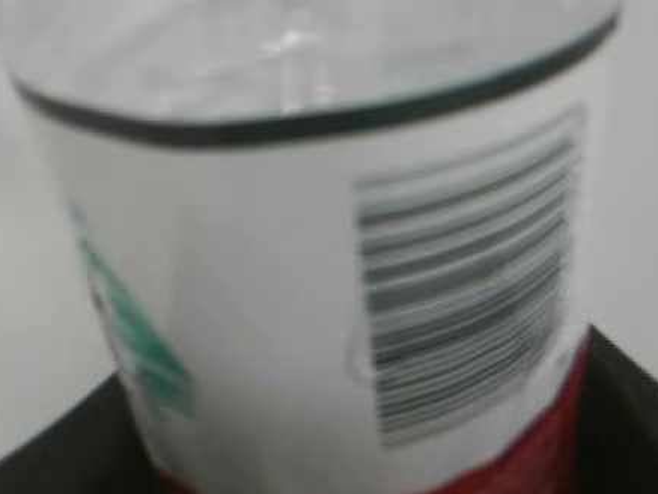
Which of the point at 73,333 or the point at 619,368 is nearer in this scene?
the point at 619,368

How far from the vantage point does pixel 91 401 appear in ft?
0.30

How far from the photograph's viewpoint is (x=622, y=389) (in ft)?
0.29

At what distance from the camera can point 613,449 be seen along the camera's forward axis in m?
0.08

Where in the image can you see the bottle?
(333, 306)

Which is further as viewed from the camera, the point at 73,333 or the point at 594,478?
the point at 73,333

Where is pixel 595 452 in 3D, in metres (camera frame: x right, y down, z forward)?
(0.032, 0.025, 0.089)

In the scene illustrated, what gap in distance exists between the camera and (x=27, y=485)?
0.251 ft

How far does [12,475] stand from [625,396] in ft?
0.22

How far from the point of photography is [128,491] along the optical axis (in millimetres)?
82

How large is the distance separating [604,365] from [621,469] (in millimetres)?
18

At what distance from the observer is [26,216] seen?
0.21 metres

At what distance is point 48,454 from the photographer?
83 mm

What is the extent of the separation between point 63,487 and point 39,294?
14.0cm

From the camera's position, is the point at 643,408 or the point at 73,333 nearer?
the point at 643,408

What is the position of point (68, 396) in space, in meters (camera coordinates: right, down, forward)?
(-0.067, 0.039, 0.201)

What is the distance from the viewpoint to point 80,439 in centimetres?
8.5

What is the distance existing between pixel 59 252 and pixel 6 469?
0.463 feet
